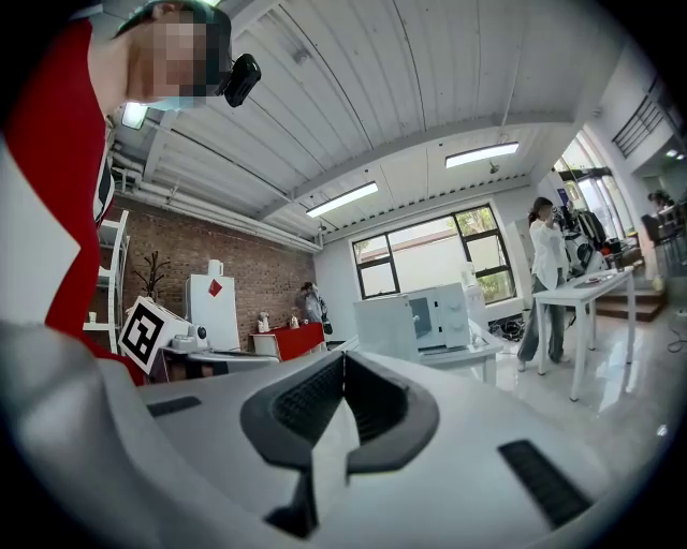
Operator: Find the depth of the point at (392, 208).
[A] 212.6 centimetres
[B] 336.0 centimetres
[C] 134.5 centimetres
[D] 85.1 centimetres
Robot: [B]
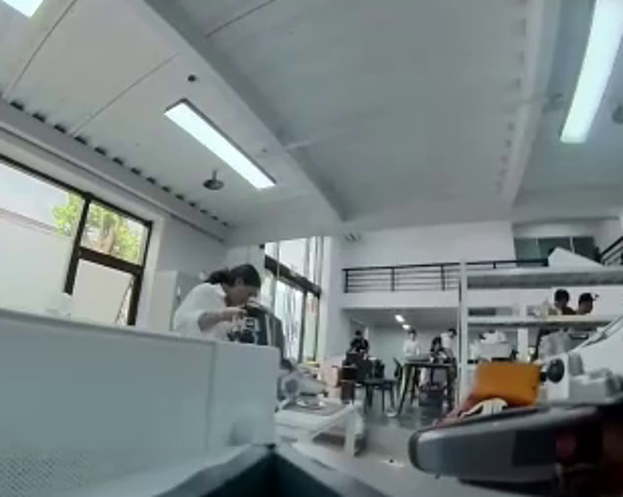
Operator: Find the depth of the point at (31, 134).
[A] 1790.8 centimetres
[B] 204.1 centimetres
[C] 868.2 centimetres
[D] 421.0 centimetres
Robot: [B]
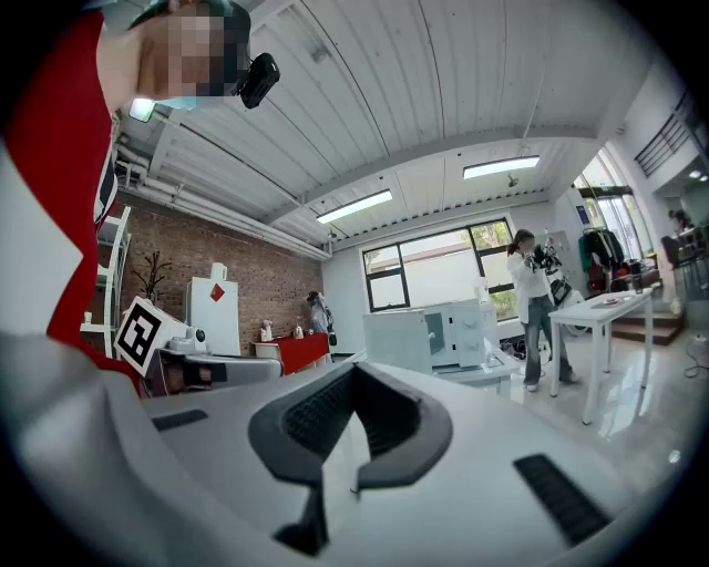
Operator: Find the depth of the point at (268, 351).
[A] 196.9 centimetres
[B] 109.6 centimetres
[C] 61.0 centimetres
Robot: [A]
